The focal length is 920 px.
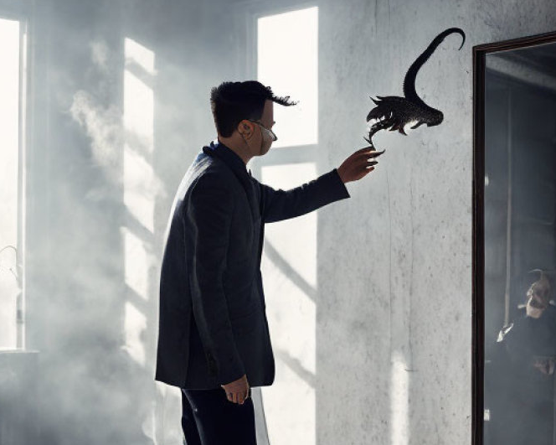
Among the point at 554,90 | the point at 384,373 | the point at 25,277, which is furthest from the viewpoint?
the point at 25,277

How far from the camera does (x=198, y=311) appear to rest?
246 cm

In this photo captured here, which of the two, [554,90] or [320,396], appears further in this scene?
[320,396]

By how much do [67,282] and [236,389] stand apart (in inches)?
87.6

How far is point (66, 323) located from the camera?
4.43 meters

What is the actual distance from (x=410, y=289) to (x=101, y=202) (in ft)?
5.51

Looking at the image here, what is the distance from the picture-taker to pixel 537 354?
2896 mm

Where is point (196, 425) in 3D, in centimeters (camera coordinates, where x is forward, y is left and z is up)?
(261, 23, -58)

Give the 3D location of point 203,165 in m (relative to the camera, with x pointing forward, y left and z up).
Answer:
(2.57, 0.21, 0.16)

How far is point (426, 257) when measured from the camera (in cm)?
355

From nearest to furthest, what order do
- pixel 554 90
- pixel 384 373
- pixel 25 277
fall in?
pixel 554 90 → pixel 384 373 → pixel 25 277

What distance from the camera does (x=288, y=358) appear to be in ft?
13.1

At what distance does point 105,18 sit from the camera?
453 cm

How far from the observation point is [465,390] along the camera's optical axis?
340cm

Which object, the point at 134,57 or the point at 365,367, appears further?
the point at 134,57

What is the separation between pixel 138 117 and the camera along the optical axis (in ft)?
14.5

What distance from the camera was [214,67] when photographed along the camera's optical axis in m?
4.34

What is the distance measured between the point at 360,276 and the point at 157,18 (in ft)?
5.41

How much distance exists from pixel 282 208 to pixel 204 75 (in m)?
1.67

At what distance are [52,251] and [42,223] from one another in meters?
0.15

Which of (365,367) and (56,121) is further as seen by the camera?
(56,121)

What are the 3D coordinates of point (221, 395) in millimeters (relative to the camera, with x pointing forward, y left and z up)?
(2484, 154, -470)

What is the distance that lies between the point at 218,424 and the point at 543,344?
109cm
